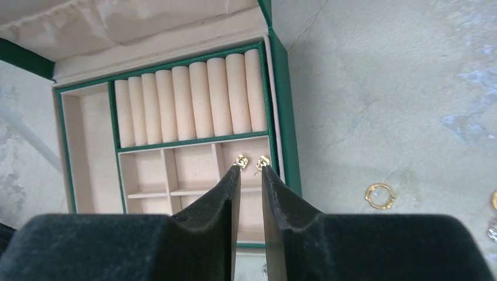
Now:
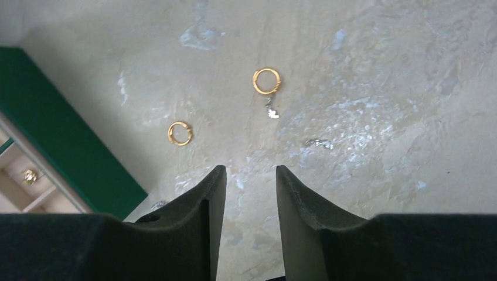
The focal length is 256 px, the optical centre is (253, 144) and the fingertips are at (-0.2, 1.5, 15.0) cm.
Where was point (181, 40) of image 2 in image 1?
[442, 120]
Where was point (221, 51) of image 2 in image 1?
[478, 150]
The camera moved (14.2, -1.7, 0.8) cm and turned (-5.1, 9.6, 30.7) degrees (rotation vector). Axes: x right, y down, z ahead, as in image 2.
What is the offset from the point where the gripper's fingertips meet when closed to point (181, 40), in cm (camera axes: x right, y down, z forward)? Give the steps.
Same point in image 1: (442, 120)
Lens distortion: small
With the camera's turn undone = (442, 120) rotated by (5.1, -9.6, -30.7) degrees = (348, 24)
Shift in x = 348 - 181 = 167 px
Pixels from centre = 348 - 253 = 95 px
Depth = (focal length · move right - pixels from centre · move ahead) / shift = (256 · 14.2 - 95 · 0.8) / 167 = (3635.2 - 76) / 167 = 3559.2 / 167 = 21.3 cm
Right of the camera = (x - centre x) · depth / focal length = (181 - 253) · 21.3 / 256 = -6.0 cm
Down from the camera = (y - centre y) · depth / focal length = (40 - 144) · 21.3 / 256 = -8.7 cm
Offset = (right, down, depth) - fingertips = (-6.0, -8.7, 21.3) - (-0.2, 1.5, 15.0) = (-5.8, -10.2, 6.3) cm
Is that point where the fingertips would close? no
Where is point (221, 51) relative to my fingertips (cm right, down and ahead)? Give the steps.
Same point in image 1: (478, 150)
Lens distortion: small
With the camera's turn undone = (478, 150) rotated by (5.1, -9.6, -30.7) degrees = (386, 34)
Shift in x = 386 - 221 = 165 px
Pixels from centre = 386 - 253 = 133 px
Depth = (focal length · move right - pixels from centre · move ahead) / shift = (256 · 14.2 - 133 · 0.8) / 165 = (3635.2 - 106.4) / 165 = 3528.8 / 165 = 21.4 cm
Right of the camera = (x - centre x) · depth / focal length = (221 - 253) · 21.4 / 256 = -2.7 cm
Down from the camera = (y - centre y) · depth / focal length = (51 - 144) · 21.4 / 256 = -7.8 cm
Offset = (right, down, depth) - fingertips = (-2.7, -7.8, 21.4) - (-0.2, 1.5, 15.0) = (-2.5, -9.3, 6.4) cm
Is that point where the fingertips would close? no
